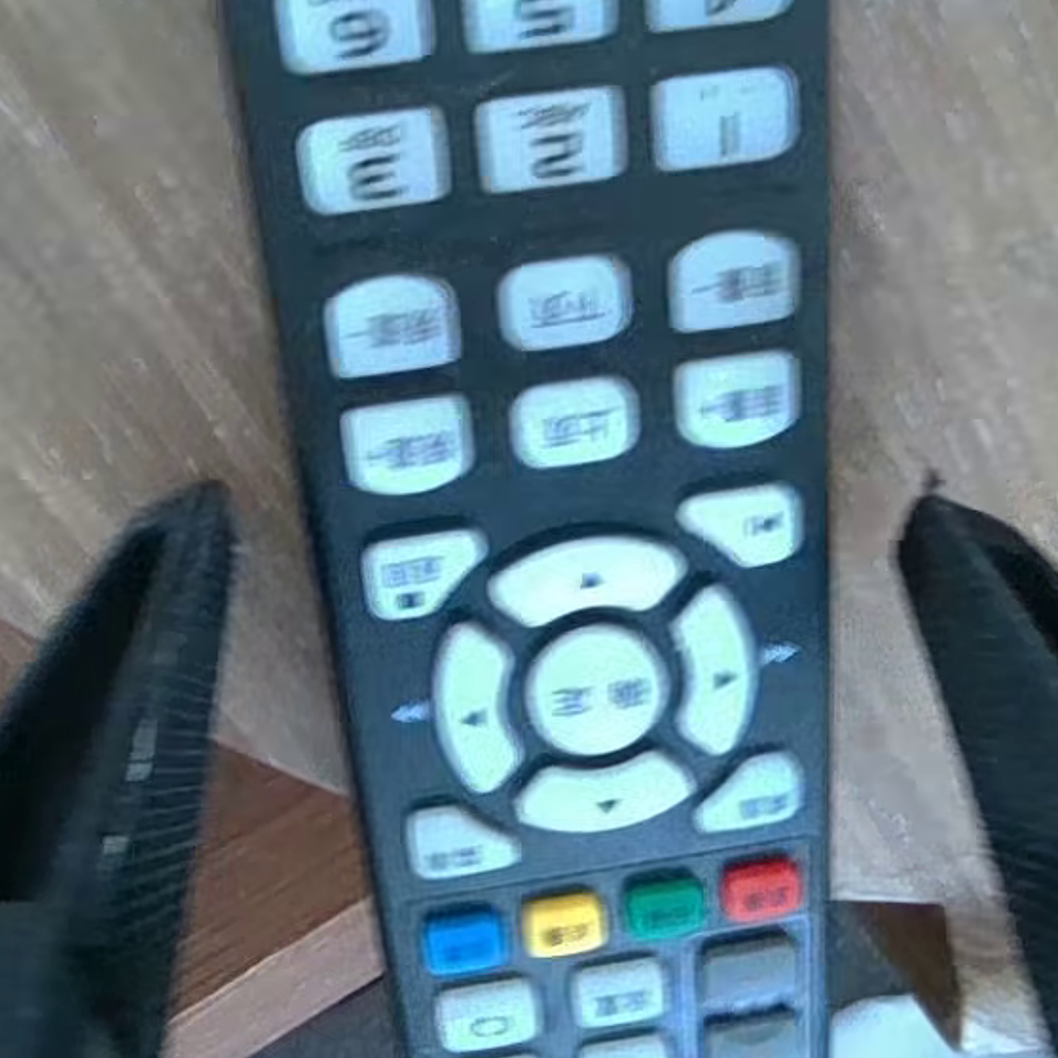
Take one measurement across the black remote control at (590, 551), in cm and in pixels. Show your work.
Real size ≈ 4.6 cm
Opposite edges: (316, 553), (826, 550)
Size in pixels = sqrt((826 - 316)^2 + (553 - 550)^2) = 510 px
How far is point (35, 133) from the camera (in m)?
0.11
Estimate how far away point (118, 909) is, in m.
0.08
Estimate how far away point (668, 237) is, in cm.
10.2
